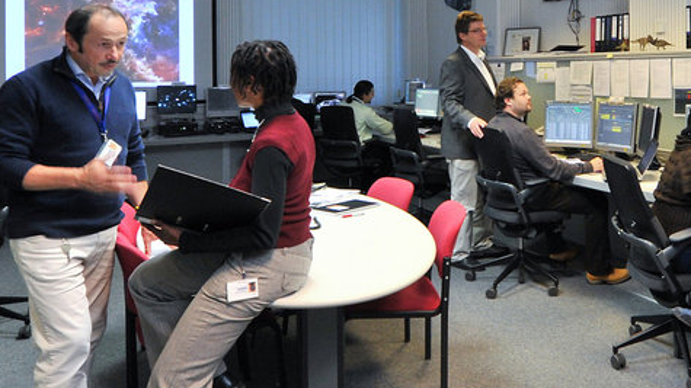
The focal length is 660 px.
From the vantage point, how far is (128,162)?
2.49 m

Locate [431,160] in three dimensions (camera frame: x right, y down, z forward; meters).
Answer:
(0.79, -0.31, 5.96)

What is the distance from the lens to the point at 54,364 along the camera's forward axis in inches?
80.0

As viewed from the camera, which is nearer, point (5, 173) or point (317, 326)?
point (5, 173)

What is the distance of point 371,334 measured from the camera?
3.34 metres

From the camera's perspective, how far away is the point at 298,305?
6.07 feet

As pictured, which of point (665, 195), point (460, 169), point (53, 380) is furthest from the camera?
point (460, 169)

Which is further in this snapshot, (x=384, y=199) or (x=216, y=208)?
(x=384, y=199)

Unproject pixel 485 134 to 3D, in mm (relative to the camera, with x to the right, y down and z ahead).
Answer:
(837, -357, 3889)

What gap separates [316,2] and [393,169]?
291 centimetres

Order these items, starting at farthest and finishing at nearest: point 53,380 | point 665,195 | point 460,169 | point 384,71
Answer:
1. point 384,71
2. point 460,169
3. point 665,195
4. point 53,380

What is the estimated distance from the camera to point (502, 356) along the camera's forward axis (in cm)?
303

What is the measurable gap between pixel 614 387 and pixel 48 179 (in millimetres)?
2241

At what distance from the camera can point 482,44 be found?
431 cm

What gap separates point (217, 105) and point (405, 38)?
269cm

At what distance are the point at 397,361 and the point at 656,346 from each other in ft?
4.09

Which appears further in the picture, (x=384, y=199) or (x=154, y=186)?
(x=384, y=199)

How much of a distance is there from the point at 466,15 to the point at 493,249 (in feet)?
5.25

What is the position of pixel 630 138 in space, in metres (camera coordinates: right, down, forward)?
(1.90, -0.37, 4.27)

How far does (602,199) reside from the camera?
13.8 feet

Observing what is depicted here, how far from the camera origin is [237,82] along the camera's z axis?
186 centimetres

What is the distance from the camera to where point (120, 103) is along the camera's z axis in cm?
223

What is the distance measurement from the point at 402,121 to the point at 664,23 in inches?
86.2
